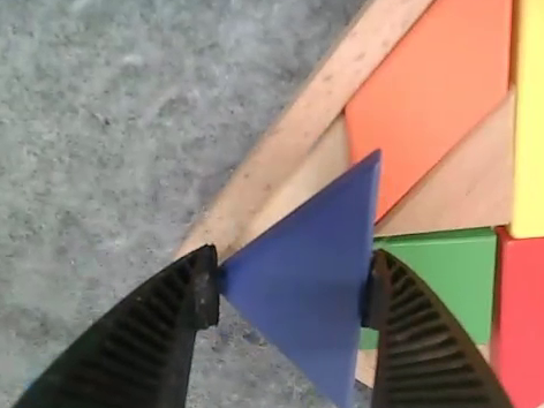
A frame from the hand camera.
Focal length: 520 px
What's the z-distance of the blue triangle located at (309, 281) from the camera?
119 mm
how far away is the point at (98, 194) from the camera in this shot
147 mm
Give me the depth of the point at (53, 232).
154 mm
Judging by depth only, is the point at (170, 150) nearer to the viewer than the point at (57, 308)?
yes
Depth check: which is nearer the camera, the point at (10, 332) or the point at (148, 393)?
the point at (148, 393)
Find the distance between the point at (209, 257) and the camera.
120 mm
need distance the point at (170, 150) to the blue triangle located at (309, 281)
52 mm
